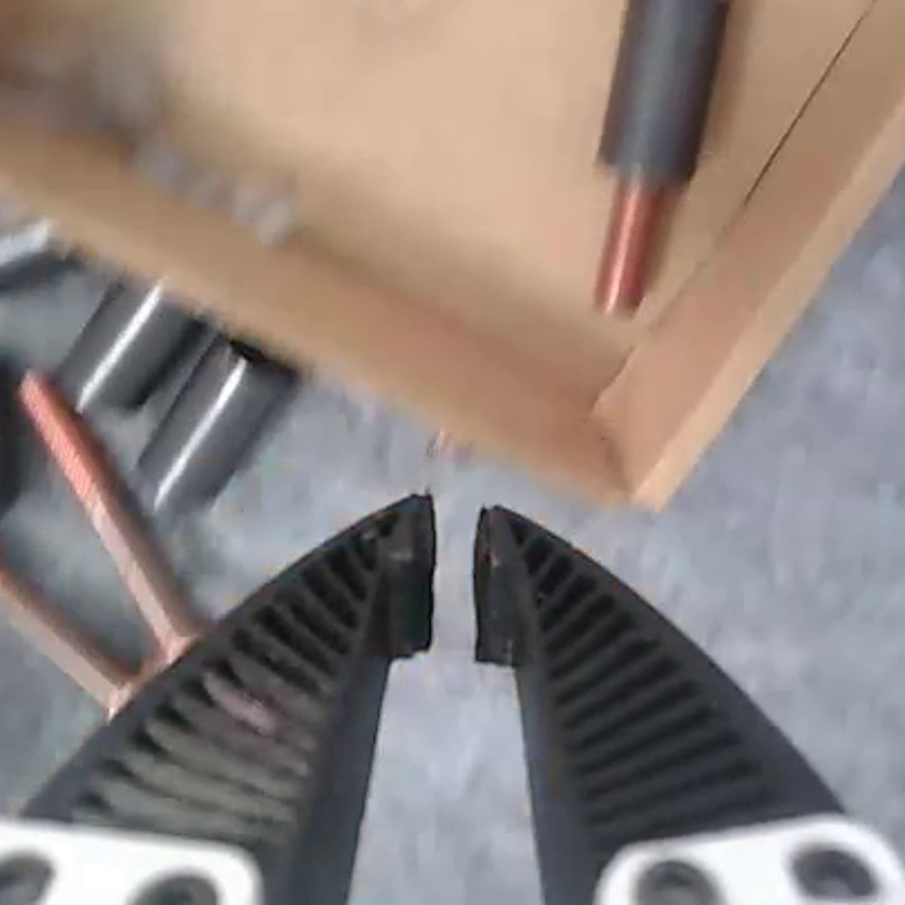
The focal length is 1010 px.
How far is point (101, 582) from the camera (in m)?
0.234
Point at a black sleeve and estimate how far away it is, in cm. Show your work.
Location: (667, 81)
Edge pixels: (618, 71), (710, 89)
Apparent size = √((710 - 618)² + (89 - 71)²) = 94 px
Physical size ≈ 1.8 cm
Depth = focal length · physical size / apparent size = 1010 · 1.8 / 94 = 19.3 cm
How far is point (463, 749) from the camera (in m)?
0.240
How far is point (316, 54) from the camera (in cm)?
20.0
